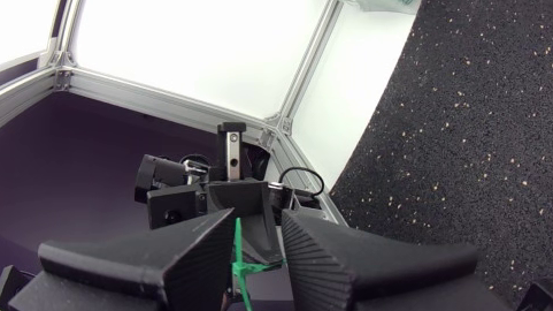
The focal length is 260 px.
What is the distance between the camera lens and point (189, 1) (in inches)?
24.43

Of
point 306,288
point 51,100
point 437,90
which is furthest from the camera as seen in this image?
point 51,100

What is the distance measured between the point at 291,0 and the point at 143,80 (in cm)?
50.8

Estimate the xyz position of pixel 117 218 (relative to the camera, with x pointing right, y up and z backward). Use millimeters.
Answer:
(-987, -404, -1391)

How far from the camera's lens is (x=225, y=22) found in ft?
2.221

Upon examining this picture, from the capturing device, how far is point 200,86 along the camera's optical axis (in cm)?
75.1

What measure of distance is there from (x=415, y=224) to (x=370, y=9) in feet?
1.626

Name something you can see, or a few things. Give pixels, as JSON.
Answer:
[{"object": "tie", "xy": [239, 262]}]

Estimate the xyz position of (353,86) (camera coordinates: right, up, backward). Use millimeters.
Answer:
(179, 156, -570)

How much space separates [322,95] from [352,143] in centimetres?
21.4

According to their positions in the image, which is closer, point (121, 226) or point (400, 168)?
point (400, 168)

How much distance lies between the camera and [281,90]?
2.682 feet

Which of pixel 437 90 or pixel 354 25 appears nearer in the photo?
pixel 437 90

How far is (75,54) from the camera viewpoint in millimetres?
582

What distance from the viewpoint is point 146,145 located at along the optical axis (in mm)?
2257

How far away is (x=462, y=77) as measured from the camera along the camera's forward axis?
0.981 feet

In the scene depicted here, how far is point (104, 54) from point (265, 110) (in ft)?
1.793

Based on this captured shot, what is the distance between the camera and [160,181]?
0.288 m
